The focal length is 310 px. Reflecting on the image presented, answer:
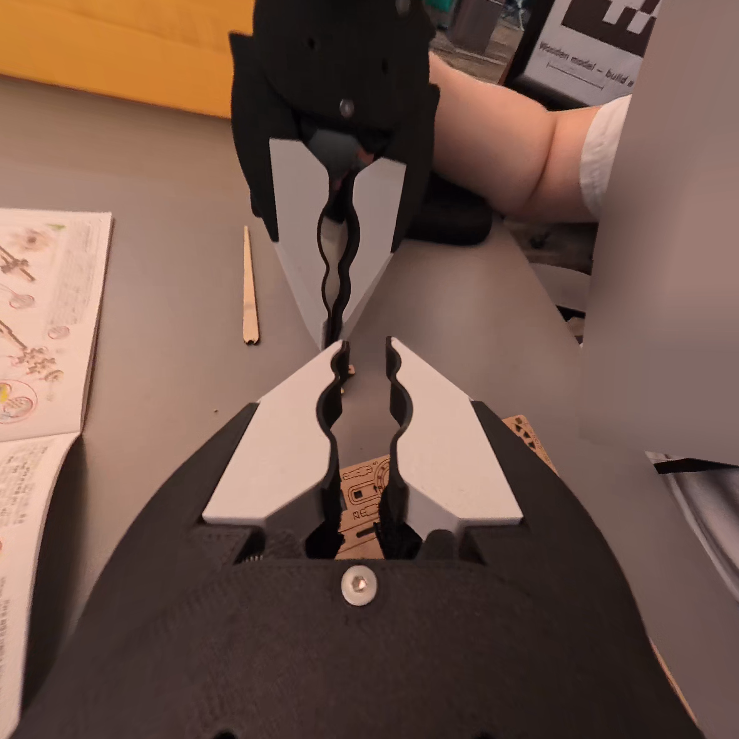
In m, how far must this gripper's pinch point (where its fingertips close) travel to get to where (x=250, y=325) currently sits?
0.084

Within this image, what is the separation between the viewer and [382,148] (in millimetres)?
146

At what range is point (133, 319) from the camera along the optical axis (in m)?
0.179

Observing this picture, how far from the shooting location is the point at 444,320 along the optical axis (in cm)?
24.3

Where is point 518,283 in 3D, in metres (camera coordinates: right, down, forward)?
(0.141, -0.081, 0.293)

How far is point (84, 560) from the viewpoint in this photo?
12.4 centimetres

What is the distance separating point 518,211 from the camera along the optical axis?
34.2 cm

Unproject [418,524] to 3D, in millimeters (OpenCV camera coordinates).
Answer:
(11, 36, 71)

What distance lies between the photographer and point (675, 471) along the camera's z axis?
8.82 inches

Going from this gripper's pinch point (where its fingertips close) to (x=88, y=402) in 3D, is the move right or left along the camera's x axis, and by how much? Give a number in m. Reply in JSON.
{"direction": "left", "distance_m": 0.138}

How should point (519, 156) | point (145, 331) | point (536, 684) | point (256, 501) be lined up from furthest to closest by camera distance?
point (519, 156) > point (145, 331) > point (256, 501) > point (536, 684)

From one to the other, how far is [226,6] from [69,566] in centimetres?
36.3

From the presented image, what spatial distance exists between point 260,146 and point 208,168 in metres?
0.174

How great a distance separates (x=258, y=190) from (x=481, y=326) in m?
0.187

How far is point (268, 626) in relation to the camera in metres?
0.046

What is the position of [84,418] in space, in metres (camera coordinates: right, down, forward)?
(-0.137, 0.023, 0.149)

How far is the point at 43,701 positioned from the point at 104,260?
0.220m

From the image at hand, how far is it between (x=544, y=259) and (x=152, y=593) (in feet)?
6.438

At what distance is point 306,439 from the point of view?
0.082 metres

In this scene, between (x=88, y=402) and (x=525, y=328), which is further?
(x=525, y=328)

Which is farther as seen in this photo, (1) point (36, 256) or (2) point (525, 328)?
(2) point (525, 328)

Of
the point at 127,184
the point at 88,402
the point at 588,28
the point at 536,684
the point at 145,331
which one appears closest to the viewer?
the point at 536,684

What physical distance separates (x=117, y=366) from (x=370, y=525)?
6.15 inches

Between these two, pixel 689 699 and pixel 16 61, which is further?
pixel 16 61

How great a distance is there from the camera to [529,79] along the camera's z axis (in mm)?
546

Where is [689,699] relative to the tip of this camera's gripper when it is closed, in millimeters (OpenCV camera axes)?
(162, 181, 4)

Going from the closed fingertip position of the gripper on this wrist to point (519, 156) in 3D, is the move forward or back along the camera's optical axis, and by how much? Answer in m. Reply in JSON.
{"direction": "forward", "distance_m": 0.138}
